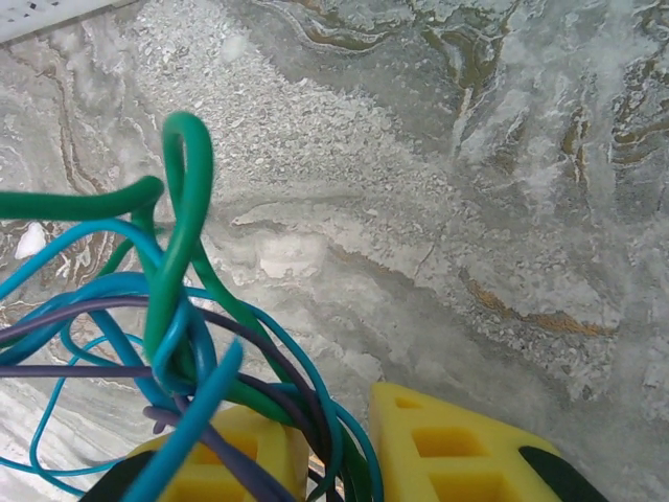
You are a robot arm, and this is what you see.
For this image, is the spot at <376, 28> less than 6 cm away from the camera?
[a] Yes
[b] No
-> [b]
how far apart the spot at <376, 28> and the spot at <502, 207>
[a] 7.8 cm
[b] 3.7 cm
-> [a]
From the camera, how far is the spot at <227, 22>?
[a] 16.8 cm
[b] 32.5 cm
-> [a]
